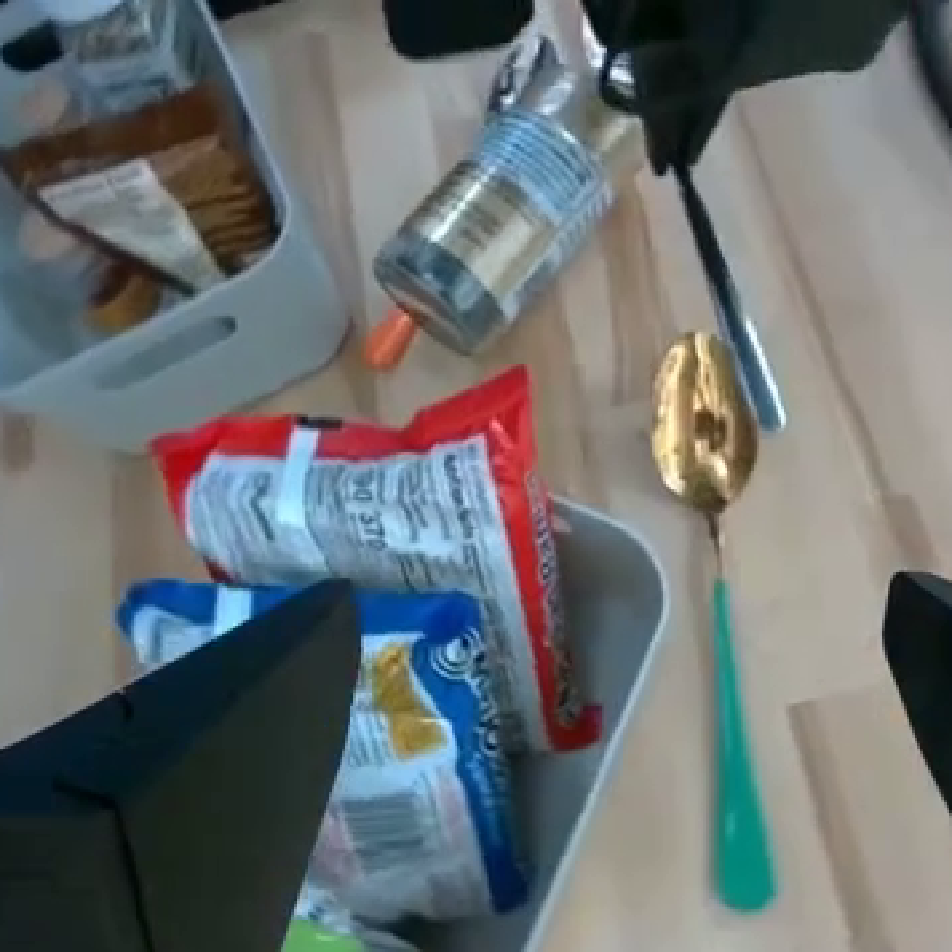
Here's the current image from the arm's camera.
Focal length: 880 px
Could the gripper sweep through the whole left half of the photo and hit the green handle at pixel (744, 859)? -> no
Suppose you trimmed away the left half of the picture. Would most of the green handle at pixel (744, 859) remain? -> yes
